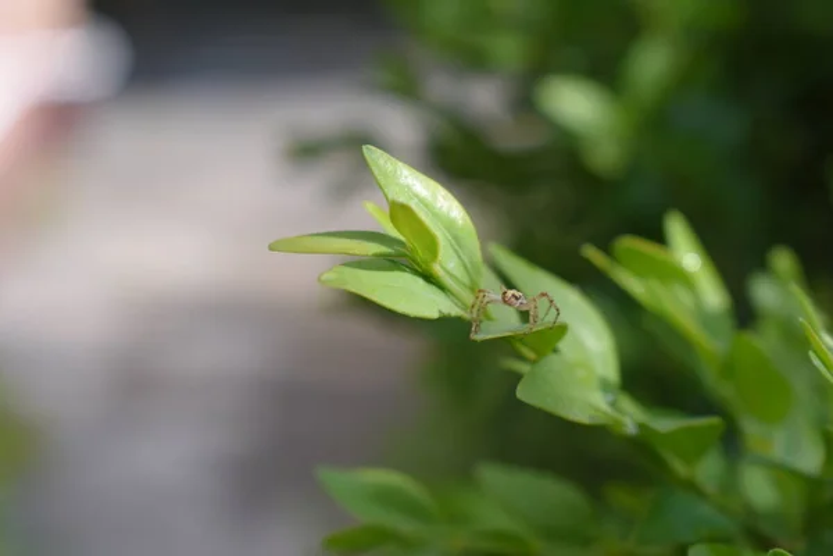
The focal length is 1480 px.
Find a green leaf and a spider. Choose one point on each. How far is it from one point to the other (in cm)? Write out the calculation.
Green leaf: at (435, 220), depth ≈ 17.9 cm
Spider: at (514, 303), depth ≈ 19.3 cm
Difference across the image ≈ 1.5 cm
Depth difference = 19.3 − 17.9 = 1.4 cm
Straight-line distance = √(difference across the image² + depth difference²) = √(1.5² + 1.4²) = 2.1 cm
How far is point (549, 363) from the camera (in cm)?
18.9
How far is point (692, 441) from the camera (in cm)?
20.1
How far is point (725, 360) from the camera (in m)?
0.216
